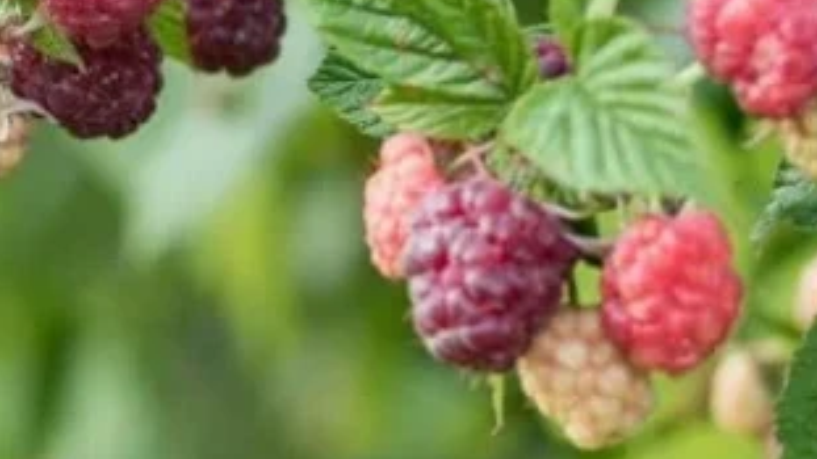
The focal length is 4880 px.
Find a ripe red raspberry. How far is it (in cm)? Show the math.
Location: (484, 271)
Edge pixels: (479, 368), (487, 177)
Size in the image = √((487 − 479)² + (368 − 177)²) = 191 px
Real size ≈ 1.9 cm
Depth = focal length × real size / size in the image = 4880 × 1.9 / 191 = 48.5 cm
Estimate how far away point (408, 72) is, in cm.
48.9
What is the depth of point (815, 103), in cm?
47.1
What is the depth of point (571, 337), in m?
0.481
